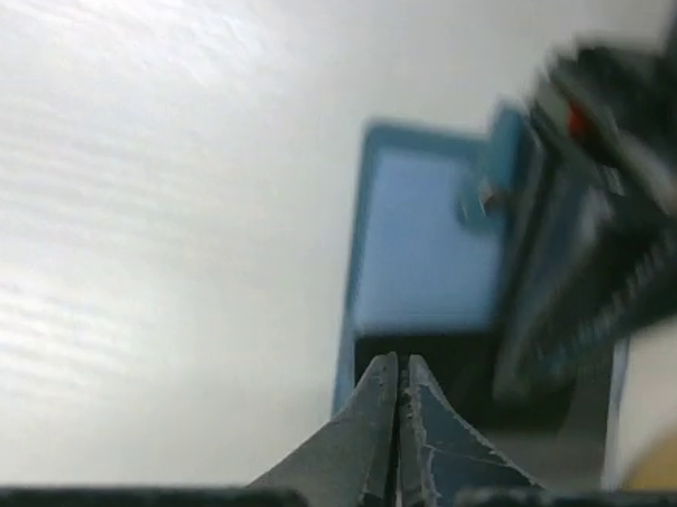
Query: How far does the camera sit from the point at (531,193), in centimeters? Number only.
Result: 18.7
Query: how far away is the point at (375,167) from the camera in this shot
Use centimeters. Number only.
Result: 21.1
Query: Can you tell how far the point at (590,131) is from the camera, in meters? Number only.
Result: 0.163
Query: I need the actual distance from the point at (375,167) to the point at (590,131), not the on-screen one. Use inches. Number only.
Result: 2.7
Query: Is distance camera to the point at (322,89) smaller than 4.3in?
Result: No.
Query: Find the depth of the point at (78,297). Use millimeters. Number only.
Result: 199
